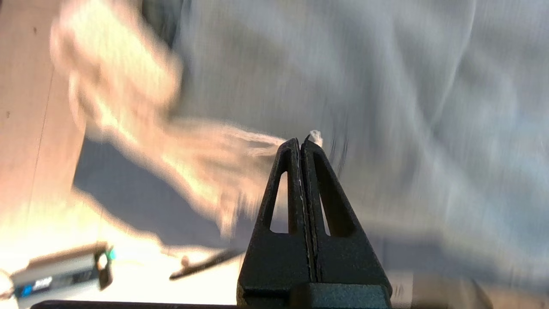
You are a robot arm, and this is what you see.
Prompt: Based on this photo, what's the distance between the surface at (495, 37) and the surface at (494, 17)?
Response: About 1.3 centimetres.

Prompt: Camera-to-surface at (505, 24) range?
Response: About 19.1 centimetres.

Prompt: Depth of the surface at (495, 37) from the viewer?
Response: About 19.2 centimetres.

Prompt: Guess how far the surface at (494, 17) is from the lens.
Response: About 19.0 centimetres.

